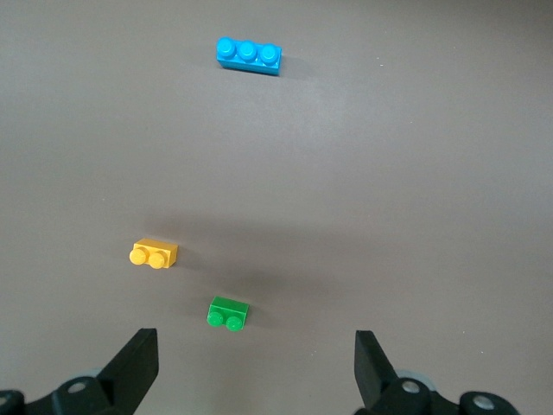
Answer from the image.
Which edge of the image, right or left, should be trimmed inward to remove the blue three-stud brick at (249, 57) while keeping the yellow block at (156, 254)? Right
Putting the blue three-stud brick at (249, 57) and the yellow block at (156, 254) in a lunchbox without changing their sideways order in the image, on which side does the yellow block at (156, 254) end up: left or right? Left
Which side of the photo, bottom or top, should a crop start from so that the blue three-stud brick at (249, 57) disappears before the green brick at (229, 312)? Top
